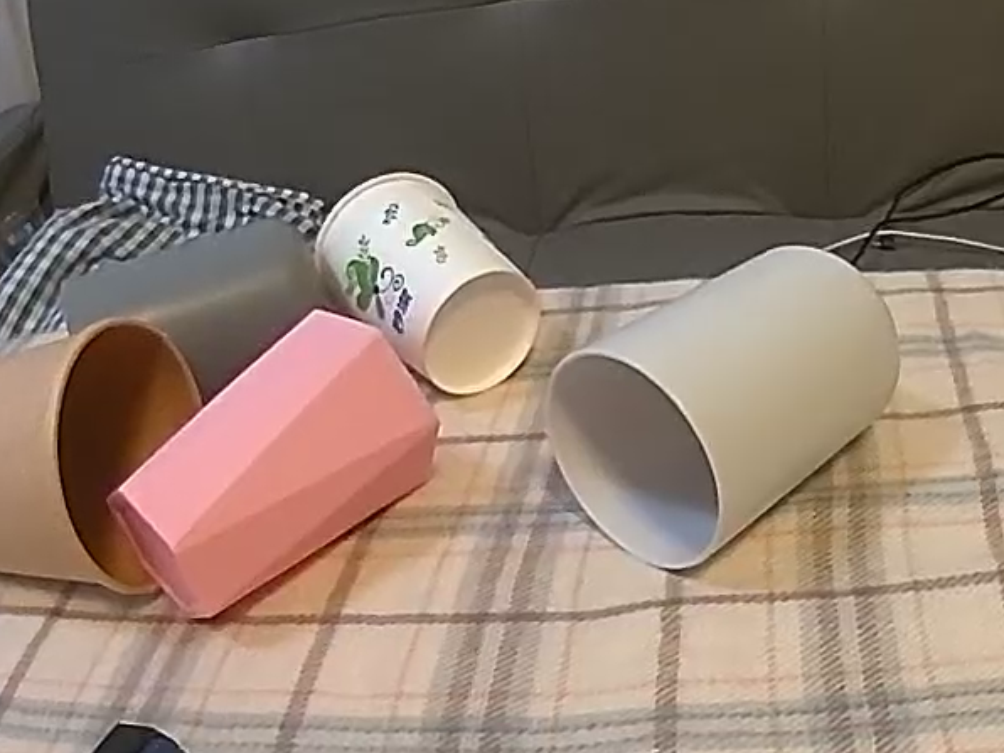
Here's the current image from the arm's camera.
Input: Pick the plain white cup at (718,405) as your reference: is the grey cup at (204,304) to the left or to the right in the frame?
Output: left
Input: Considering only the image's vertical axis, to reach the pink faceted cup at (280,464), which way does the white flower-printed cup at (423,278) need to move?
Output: down
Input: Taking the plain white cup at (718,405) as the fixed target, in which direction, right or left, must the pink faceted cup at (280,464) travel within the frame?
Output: right
